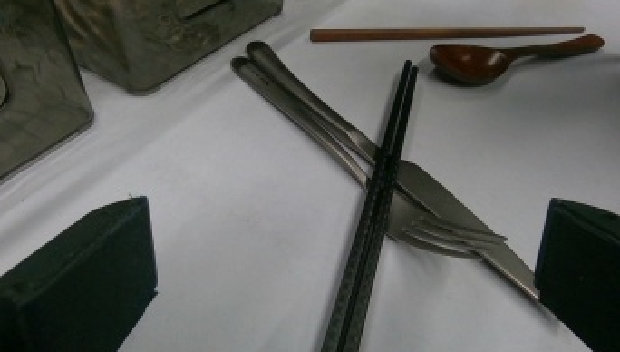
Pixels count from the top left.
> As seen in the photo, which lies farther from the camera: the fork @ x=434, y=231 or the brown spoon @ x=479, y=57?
The brown spoon is more distant.
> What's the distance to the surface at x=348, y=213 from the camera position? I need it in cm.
Roughly 18.3 cm.
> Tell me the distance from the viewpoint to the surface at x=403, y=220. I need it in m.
Approximately 0.178 m.
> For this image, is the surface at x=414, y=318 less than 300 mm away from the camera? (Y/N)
Y
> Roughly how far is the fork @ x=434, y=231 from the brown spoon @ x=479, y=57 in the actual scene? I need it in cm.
It's about 15.1 cm.
